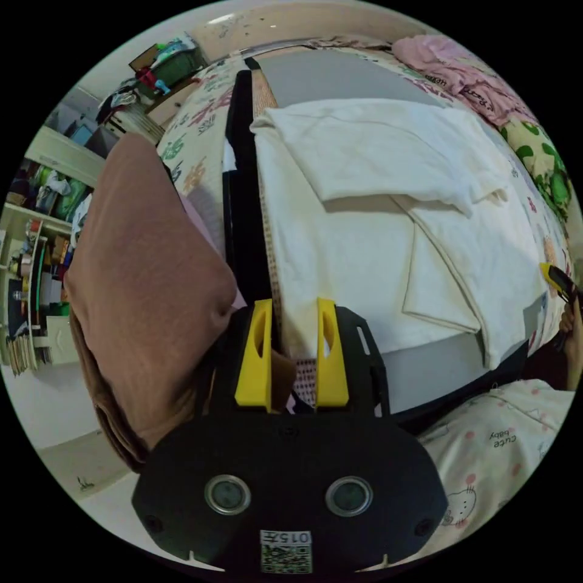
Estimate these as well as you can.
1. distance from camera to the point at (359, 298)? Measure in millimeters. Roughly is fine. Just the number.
171
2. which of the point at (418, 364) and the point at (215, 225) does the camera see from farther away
point at (215, 225)
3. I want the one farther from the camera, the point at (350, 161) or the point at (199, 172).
point at (199, 172)
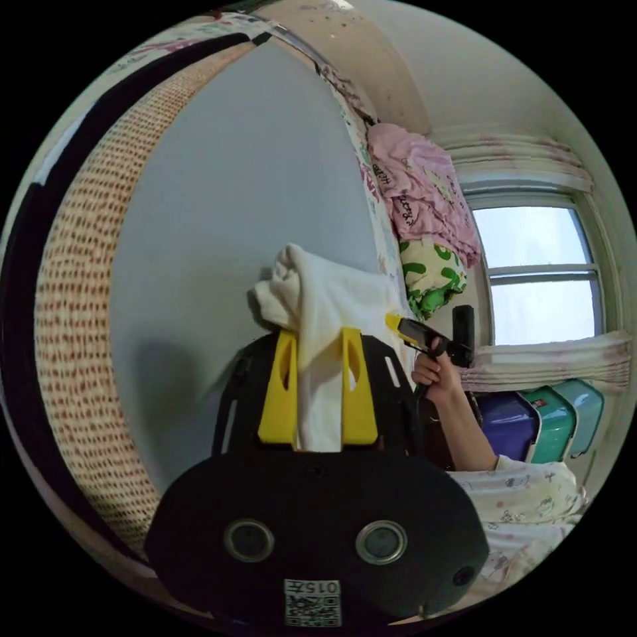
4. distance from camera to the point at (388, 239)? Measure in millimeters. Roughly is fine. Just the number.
581
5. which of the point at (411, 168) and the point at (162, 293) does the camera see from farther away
point at (411, 168)
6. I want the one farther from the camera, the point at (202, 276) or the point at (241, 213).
point at (241, 213)
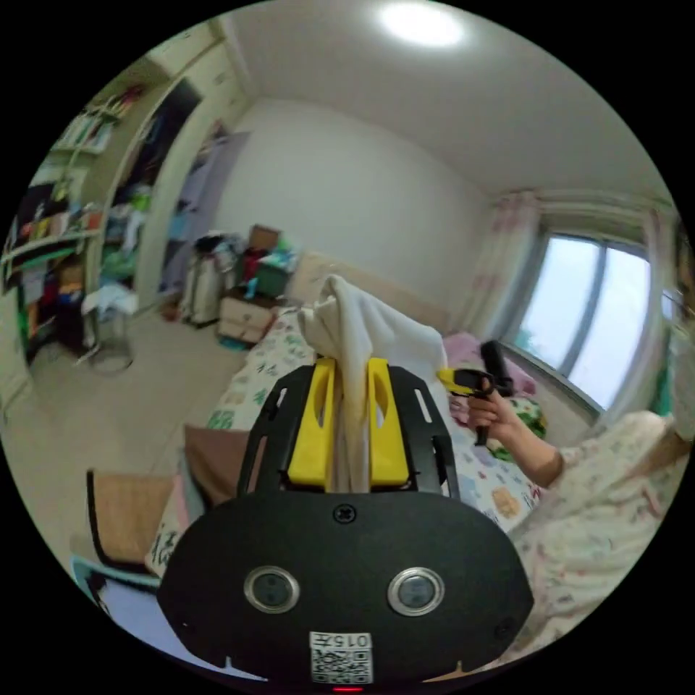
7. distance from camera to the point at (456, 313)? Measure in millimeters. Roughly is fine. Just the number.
2317
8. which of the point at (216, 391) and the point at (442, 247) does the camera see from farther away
point at (442, 247)
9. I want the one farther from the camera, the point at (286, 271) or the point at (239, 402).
point at (286, 271)
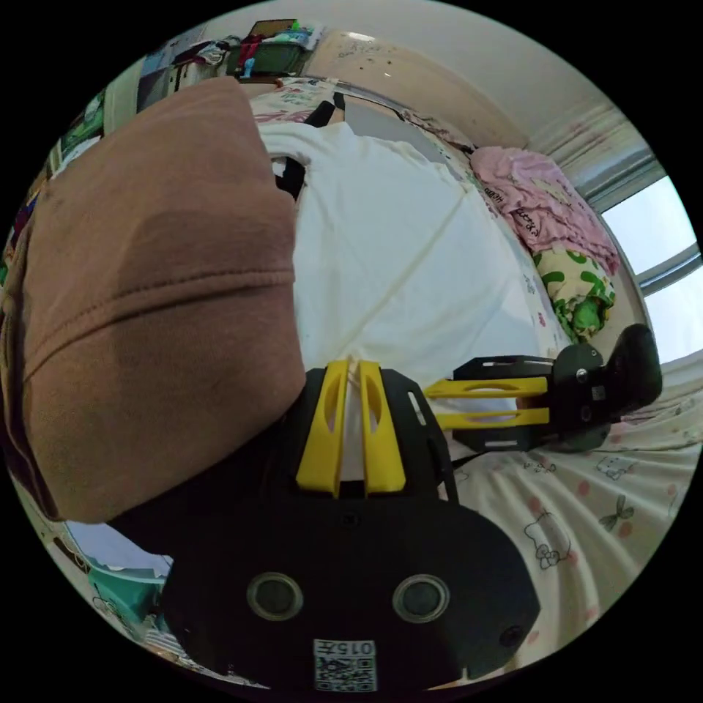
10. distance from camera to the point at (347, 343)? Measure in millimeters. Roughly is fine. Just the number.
193
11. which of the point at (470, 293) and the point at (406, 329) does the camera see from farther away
point at (470, 293)
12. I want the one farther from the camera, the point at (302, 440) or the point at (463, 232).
point at (463, 232)
